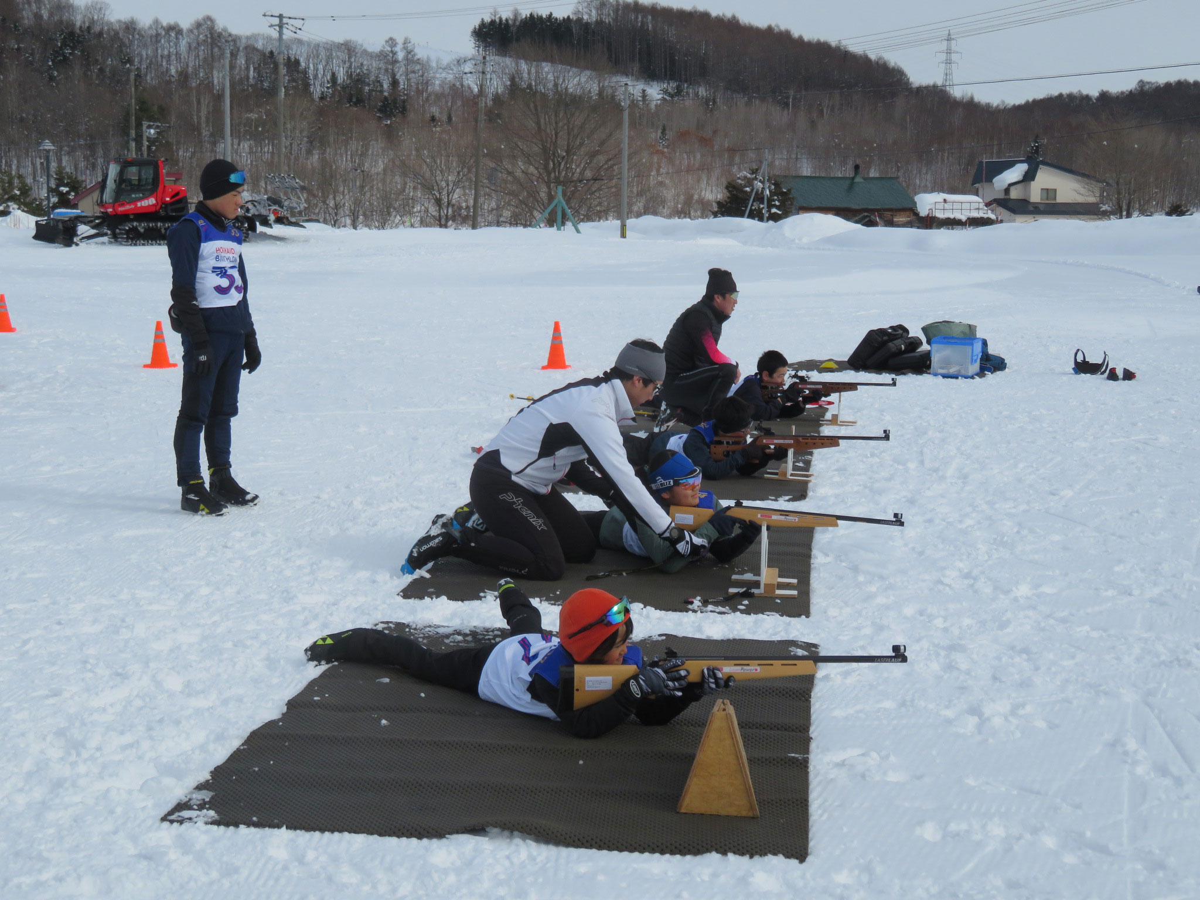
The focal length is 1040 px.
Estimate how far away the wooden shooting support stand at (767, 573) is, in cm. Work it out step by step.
Edges: (765, 522), (765, 596)
Real size ≈ 31.8 cm
Size in pixels = 596 − 522 = 74 px
Depth = focal length × real size / size in pixels = 1040 × 31.8 / 74 = 446.9 cm
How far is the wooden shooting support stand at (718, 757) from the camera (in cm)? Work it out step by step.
Edges: (718, 699), (718, 814)
Real size ≈ 30.8 cm
Size in pixels = 814 − 699 = 115 px
Depth = focal length × real size / size in pixels = 1040 × 30.8 / 115 = 278.5 cm
